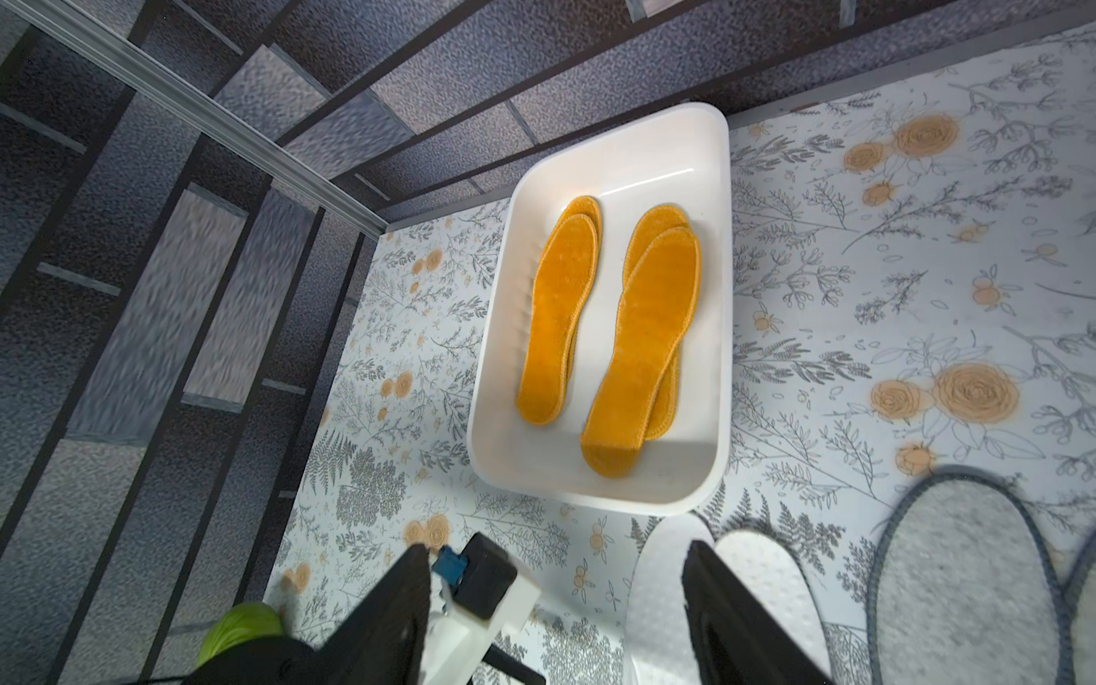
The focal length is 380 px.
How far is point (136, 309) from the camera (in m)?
0.534
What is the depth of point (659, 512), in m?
0.269
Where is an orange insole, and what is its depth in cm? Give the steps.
Location: (656, 307)
Edge pixels: (593, 468), (687, 229)
Size in the image = √((687 − 593)² + (468 − 229)²) = 257 px
Physical size ≈ 23.5 cm
Distance = focal length × physical size ÷ size in the image = 380 × 23.5 ÷ 257 = 34.7 cm
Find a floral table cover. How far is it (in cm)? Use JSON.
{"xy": [915, 196], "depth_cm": 30.7}
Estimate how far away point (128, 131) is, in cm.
53.0
